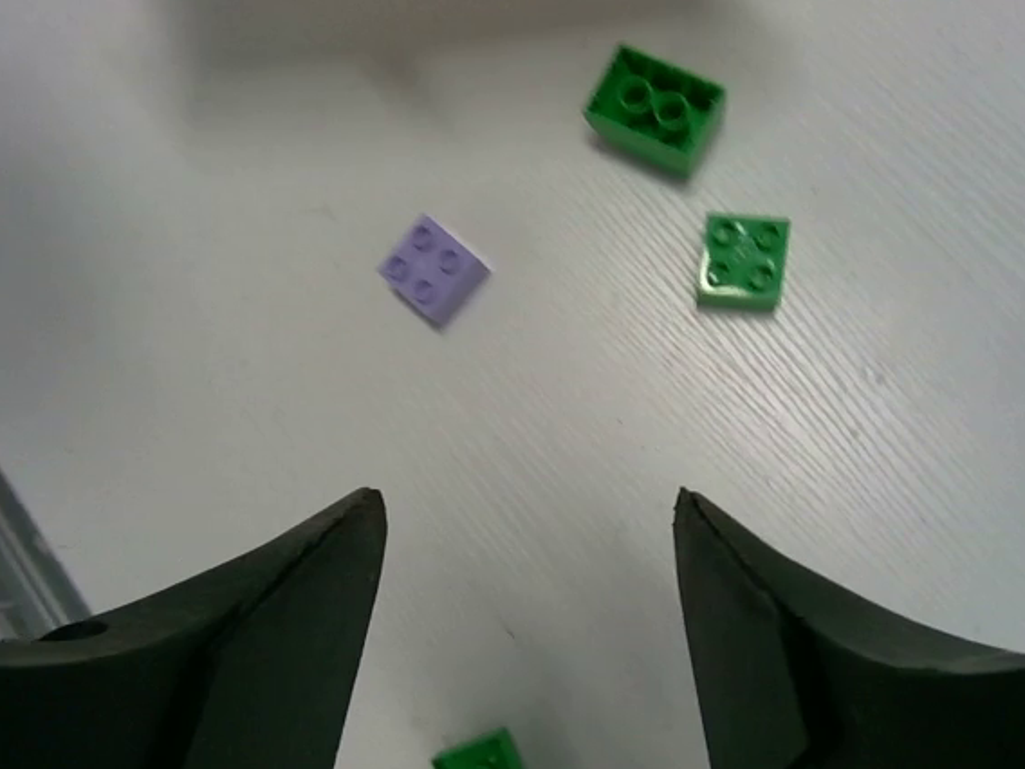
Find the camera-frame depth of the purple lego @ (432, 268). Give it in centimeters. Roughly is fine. approx. 29 centimeters
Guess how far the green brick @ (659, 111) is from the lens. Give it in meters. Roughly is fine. approx. 0.27 meters
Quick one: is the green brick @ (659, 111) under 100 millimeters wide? yes
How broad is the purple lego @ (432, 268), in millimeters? approx. 35 millimeters
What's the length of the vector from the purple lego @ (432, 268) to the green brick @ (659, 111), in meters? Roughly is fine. approx. 0.11 meters
